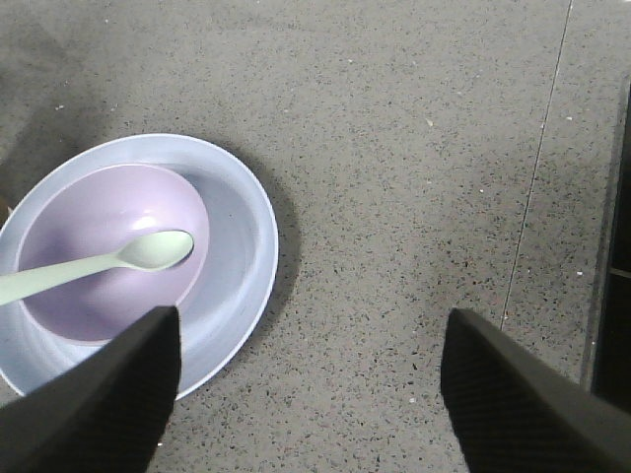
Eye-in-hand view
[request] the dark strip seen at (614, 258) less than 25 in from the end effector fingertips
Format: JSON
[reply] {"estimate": true}
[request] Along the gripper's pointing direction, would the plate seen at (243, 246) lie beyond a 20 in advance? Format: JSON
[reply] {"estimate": false}
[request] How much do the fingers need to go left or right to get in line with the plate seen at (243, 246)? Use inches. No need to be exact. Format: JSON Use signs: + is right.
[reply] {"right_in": -2}
